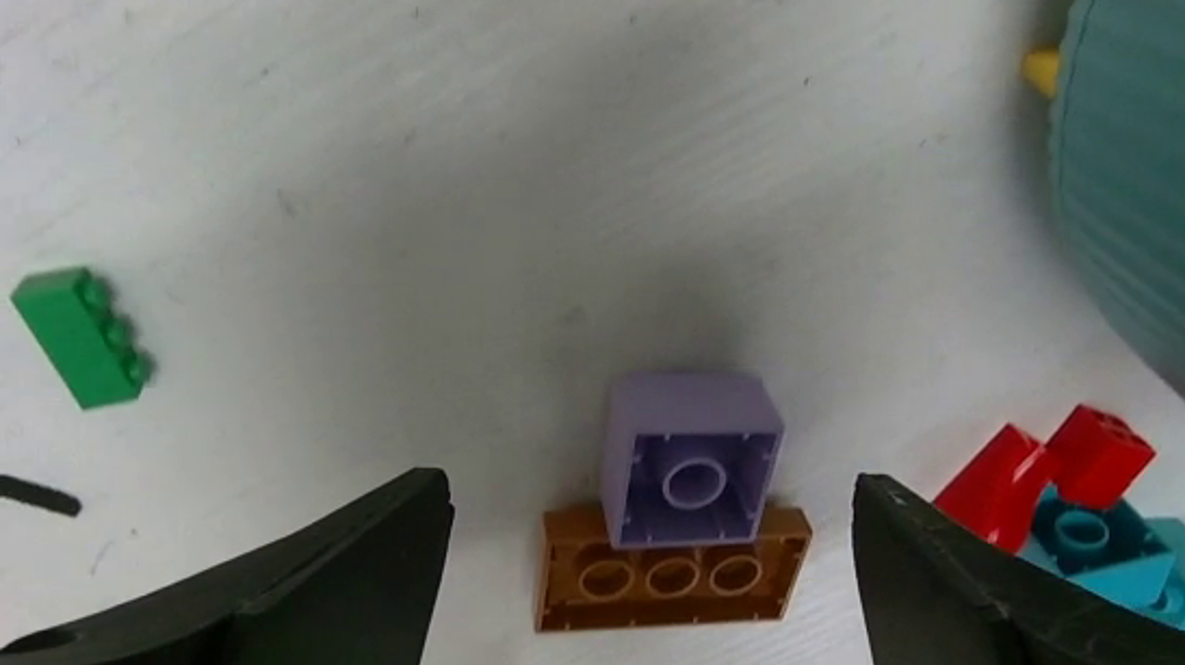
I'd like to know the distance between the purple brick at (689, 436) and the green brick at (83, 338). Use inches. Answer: 4.3
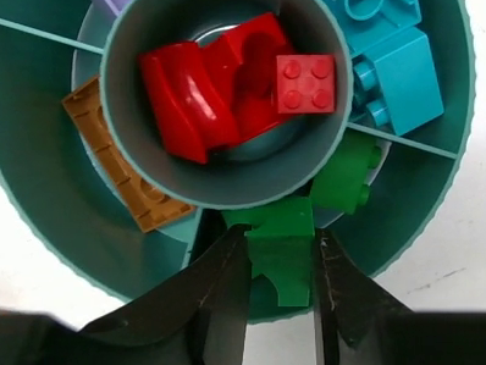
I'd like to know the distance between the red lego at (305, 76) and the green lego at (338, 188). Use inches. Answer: 2.6
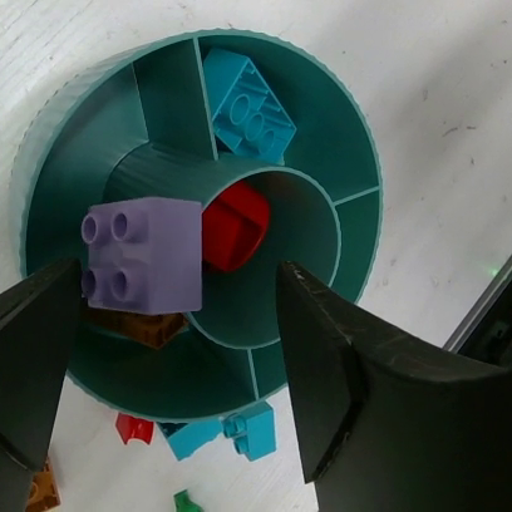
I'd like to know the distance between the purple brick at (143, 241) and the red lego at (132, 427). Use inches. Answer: 7.4
